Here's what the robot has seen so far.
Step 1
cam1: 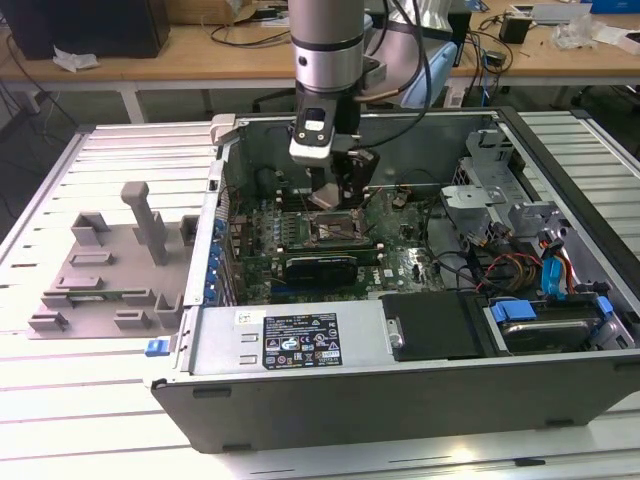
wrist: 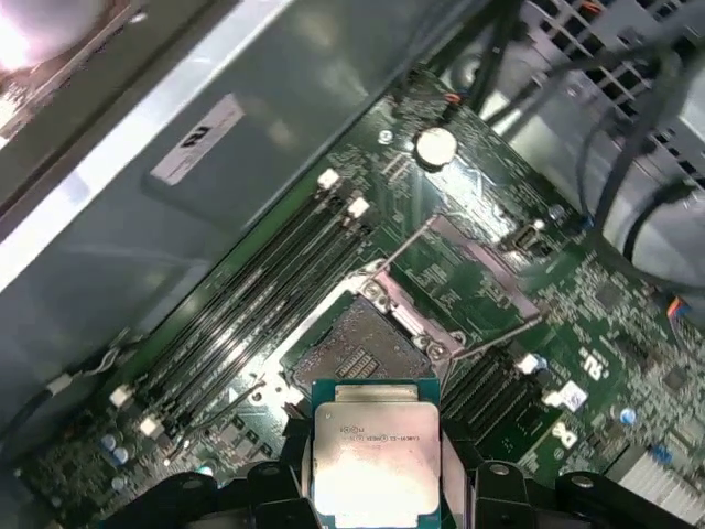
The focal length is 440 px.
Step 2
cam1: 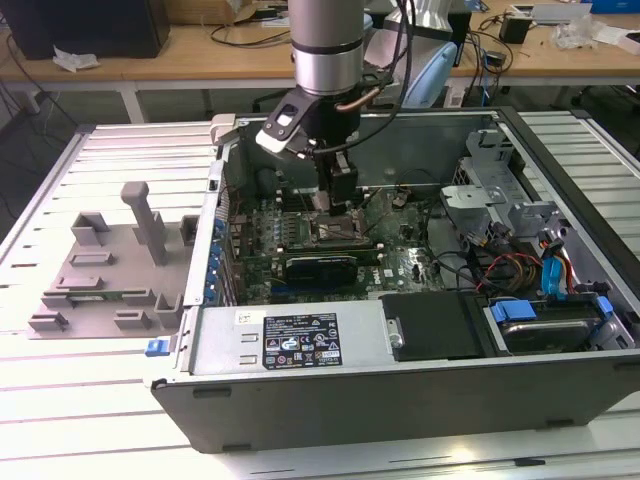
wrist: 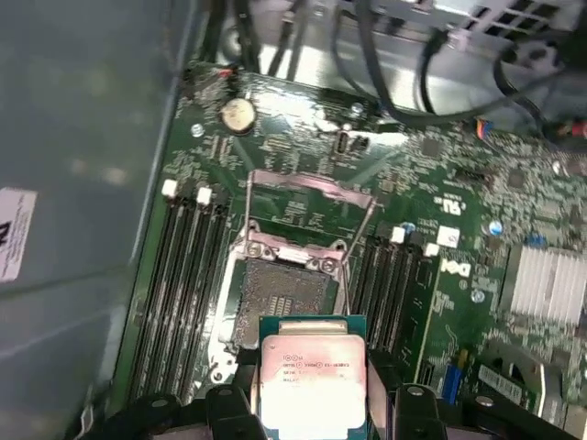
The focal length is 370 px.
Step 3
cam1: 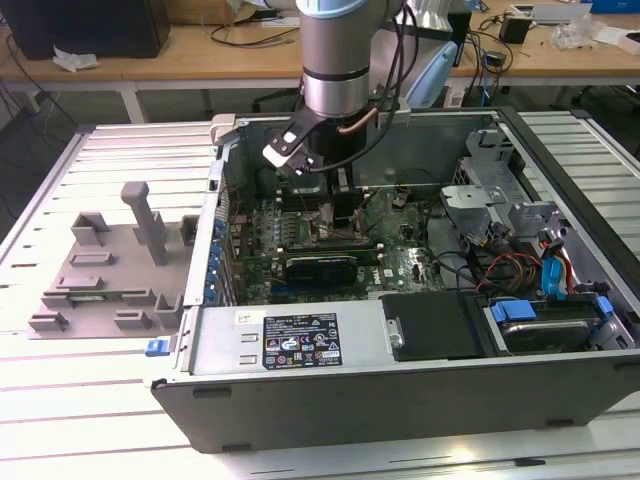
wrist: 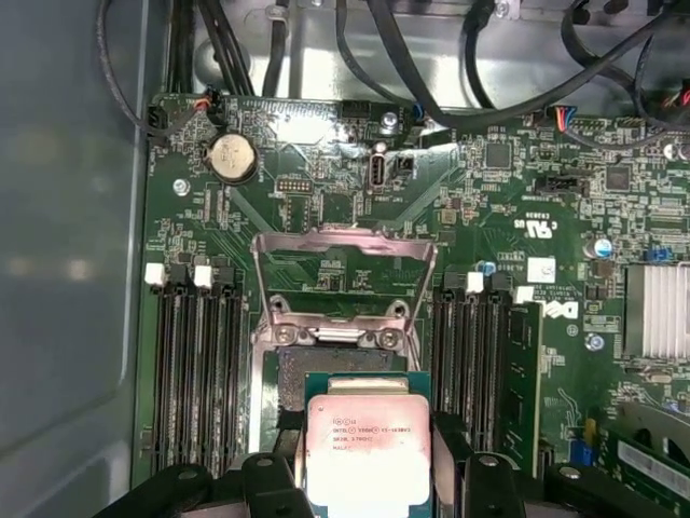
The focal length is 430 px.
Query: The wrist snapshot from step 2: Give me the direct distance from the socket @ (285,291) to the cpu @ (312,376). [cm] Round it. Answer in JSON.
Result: {"estimate_cm": 8}
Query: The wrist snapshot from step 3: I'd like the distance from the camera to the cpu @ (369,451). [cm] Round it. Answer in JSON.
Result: {"estimate_cm": 15}
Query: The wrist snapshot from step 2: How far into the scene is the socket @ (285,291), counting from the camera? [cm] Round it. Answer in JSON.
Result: {"estimate_cm": 22}
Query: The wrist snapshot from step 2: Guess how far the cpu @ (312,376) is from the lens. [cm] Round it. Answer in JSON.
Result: {"estimate_cm": 15}
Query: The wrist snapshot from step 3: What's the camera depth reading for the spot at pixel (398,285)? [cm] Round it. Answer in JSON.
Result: {"estimate_cm": 20}
